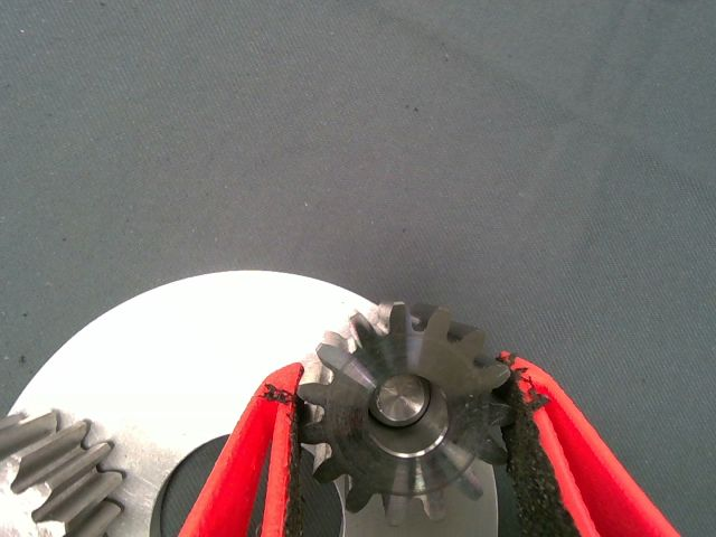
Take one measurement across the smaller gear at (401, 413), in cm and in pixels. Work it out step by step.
True span ≈ 3.9 cm
Opposite edges: (307, 416), (511, 410)
Span in pixels = √((511 - 307)² + (416 - 410)²) = 204 px
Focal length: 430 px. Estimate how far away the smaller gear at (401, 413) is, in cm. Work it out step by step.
Depth = focal length · true span / span in pixels = 430 · 3.9 / 204 = 8.2 cm
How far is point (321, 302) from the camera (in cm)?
12.5
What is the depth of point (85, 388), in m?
0.115
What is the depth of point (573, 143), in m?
0.142
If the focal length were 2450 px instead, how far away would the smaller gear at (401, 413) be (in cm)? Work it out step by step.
Depth = focal length · true span / span in pixels = 2450 · 3.9 / 204 = 46.8 cm
